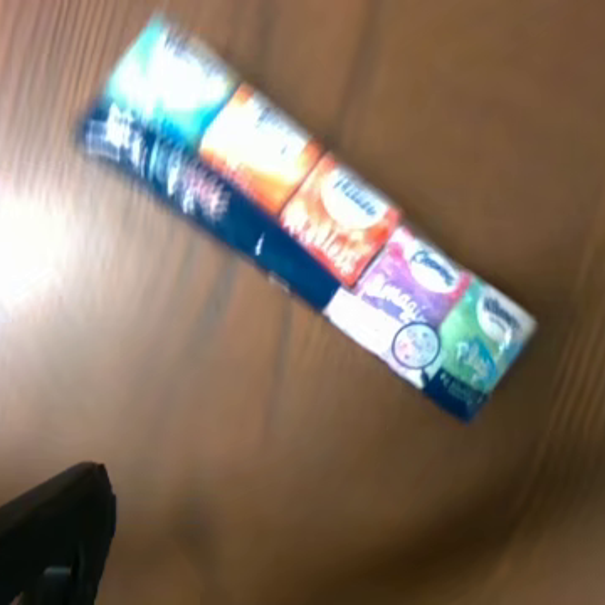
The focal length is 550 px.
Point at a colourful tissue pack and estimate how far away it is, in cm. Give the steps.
Position in the image: (184, 126)
Opposite edges: (113, 75), (512, 362)
Size in the image = √((512 - 113)² + (362 - 75)²) = 491 px
Actual size ≈ 26.4 cm
Depth = focal length × actual size / size in the image = 550 × 26.4 / 491 = 29.6 cm
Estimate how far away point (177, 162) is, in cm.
27.4
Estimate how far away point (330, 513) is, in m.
0.36
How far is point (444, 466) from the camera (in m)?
0.38
